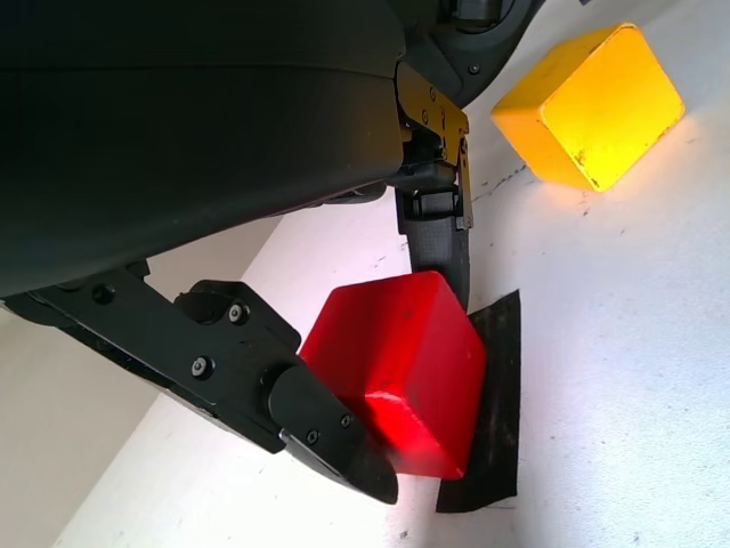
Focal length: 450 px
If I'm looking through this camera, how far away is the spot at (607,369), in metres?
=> Roughly 0.125 metres.
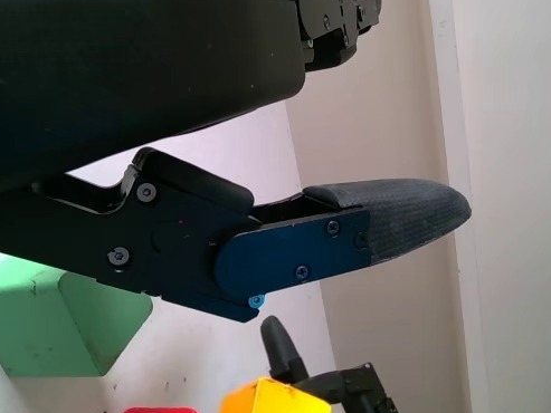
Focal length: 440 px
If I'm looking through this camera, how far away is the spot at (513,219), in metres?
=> Roughly 0.679 metres.
